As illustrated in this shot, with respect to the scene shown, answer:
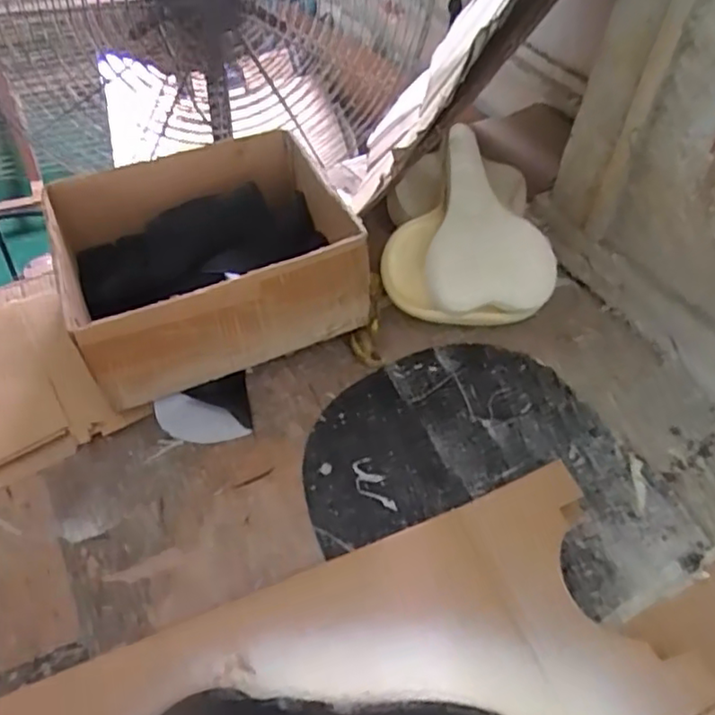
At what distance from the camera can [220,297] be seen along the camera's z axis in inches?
25.86

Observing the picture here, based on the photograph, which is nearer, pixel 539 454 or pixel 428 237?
pixel 539 454

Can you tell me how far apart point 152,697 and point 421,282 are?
1.688ft

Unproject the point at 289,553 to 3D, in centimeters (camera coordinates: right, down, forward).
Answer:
(-6.7, 19.4, 65.0)

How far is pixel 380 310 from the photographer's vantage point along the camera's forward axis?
0.844 metres

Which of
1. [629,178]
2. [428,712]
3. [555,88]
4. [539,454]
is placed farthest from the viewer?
[555,88]

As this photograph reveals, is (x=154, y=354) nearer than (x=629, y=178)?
Yes

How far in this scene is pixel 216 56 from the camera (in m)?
0.966

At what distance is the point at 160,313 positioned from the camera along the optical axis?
64.4 centimetres

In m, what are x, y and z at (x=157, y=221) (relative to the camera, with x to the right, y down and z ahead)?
(-0.256, -0.174, 0.831)

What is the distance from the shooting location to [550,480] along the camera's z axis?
2.165 feet

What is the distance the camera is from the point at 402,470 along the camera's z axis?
706 mm

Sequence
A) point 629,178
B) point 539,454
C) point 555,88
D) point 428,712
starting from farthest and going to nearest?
point 555,88 > point 629,178 > point 539,454 > point 428,712

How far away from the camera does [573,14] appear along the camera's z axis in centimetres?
114.5

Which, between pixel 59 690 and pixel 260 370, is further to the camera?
pixel 260 370

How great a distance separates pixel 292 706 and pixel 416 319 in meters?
0.454

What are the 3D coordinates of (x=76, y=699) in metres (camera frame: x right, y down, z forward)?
(-0.240, 0.292, 0.560)

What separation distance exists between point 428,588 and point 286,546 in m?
0.145

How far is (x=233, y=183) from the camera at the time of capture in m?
0.860

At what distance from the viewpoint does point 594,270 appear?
2.931 feet

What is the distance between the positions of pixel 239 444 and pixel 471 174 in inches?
16.77

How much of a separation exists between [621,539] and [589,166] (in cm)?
47.1

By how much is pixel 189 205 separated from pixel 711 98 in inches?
23.99
